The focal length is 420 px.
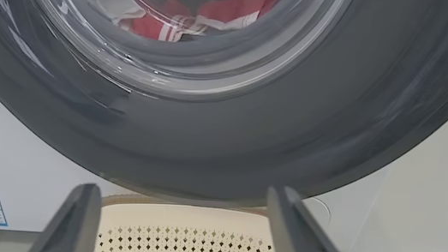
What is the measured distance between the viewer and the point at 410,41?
0.921 feet

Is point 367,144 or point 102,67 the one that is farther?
point 102,67

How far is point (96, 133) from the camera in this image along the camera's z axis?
39.2 centimetres

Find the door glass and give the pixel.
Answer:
[200, 12]

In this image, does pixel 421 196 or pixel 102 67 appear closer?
pixel 102 67

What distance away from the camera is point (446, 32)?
0.266 metres

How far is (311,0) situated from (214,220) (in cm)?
28.7

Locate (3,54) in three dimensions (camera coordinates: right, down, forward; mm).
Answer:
(-212, -69, 394)

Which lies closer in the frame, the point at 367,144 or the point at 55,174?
the point at 367,144

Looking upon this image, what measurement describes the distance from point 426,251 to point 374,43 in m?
0.553

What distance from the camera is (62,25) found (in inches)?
16.05

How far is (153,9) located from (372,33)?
26.6 cm

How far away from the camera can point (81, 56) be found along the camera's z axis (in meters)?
0.404

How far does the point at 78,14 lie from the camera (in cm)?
42.5

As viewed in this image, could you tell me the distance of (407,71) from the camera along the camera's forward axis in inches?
11.28

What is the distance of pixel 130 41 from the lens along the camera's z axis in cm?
44.8

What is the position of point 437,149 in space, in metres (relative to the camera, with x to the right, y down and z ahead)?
(0.486, 0.054, 0.993)

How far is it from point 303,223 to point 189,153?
0.942 feet
